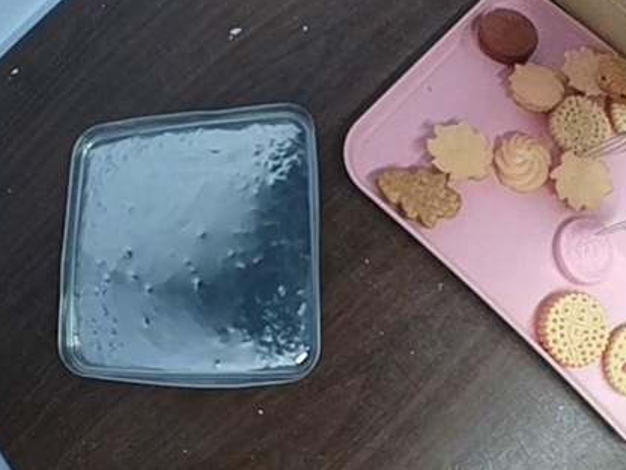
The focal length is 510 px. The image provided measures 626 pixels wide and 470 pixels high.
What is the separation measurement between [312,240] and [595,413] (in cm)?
22.2

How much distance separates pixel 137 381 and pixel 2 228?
178 millimetres

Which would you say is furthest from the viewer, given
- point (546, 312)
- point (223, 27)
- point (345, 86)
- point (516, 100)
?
point (223, 27)

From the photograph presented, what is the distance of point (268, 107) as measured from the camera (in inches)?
13.67

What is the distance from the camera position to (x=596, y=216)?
311mm

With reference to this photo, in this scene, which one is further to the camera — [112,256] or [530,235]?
[112,256]

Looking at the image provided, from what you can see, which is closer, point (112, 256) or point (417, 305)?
point (417, 305)

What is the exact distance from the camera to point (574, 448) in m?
0.281

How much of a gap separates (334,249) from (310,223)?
2.3 centimetres

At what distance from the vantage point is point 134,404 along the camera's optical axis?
1.040 ft

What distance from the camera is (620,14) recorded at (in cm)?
30.3

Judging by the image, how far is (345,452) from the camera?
29.7 cm

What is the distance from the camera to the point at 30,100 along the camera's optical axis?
1.272ft

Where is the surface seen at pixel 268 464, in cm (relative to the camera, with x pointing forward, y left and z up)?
(30.0, 2.7, -14.6)

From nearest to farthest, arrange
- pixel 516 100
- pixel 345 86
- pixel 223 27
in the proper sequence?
pixel 516 100 → pixel 345 86 → pixel 223 27

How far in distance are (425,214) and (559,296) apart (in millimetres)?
103

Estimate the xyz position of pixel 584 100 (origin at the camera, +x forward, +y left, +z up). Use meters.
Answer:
(0.320, -0.195, 0.097)

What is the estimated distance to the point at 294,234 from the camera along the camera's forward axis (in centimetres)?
33.1

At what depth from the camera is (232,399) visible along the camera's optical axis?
0.312 meters

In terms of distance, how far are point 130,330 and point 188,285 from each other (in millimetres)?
52

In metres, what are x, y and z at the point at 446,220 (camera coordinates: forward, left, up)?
(0.321, -0.086, 0.009)

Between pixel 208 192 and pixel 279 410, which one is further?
pixel 208 192

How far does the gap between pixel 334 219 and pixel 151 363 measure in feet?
0.511
